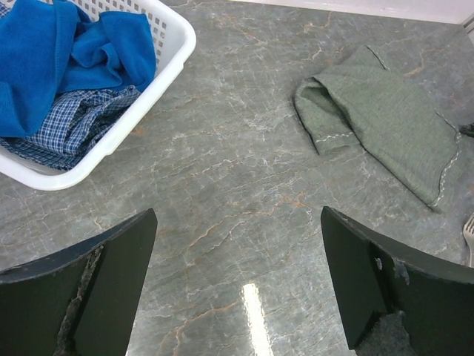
| fingertips to the white plastic basket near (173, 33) along approach axis | 30.2 cm |
| the white plastic basket horizontal offset from tool tip | 8.5 cm to the left |
